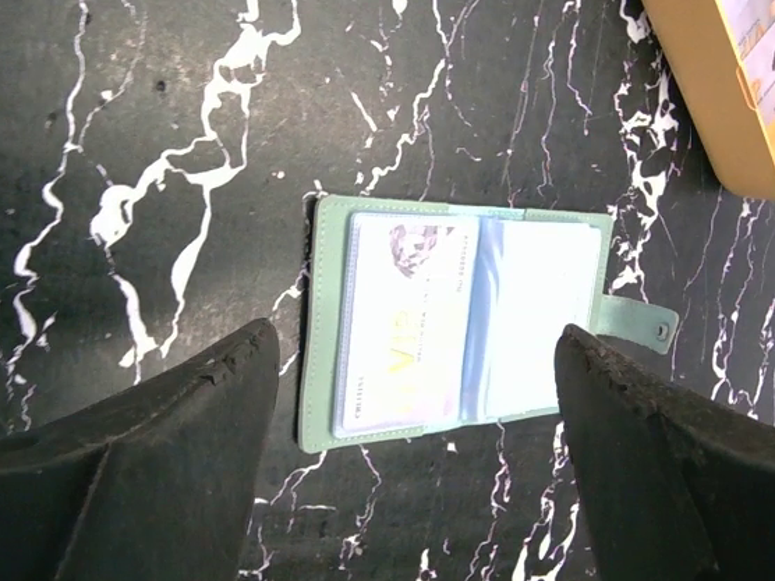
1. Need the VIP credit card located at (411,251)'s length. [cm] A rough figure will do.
Approximately 9 centimetres
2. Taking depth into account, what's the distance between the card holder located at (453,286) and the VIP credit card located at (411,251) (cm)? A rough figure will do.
Approximately 3 centimetres
